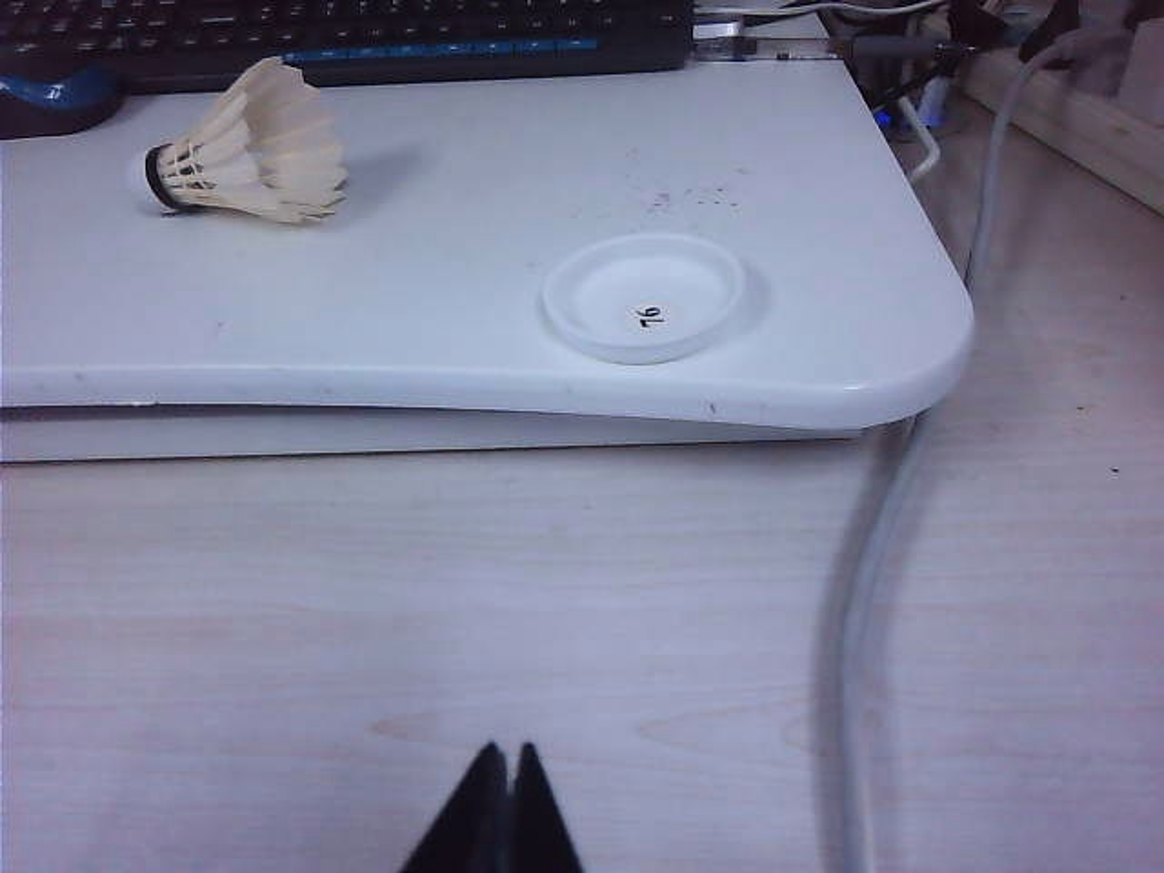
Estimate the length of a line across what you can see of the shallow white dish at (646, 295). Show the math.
Physical span ≈ 7.0 cm
Edges: (541, 300), (746, 300)
Span in pixels = 746 - 541 = 205 px
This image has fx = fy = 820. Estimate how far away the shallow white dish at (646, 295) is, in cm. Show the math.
Depth = focal length * physical span / span in pixels = 820 * 7.0 / 205 = 28.0 cm
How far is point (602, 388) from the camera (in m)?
0.262
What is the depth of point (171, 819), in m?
0.224
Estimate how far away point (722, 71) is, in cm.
44.2
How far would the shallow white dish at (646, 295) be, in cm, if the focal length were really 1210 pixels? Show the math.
Depth = focal length * physical span / span in pixels = 1210 * 7.0 / 205 = 41.3 cm
